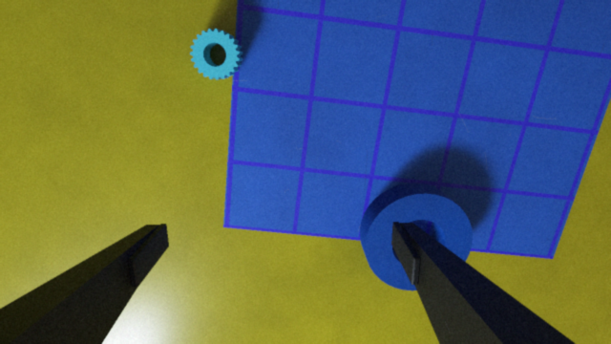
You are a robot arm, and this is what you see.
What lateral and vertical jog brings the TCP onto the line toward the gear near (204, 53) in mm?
left by 42 and up by 72

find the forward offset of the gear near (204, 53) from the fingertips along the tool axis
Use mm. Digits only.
63

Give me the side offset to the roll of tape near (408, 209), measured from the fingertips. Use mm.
right by 70

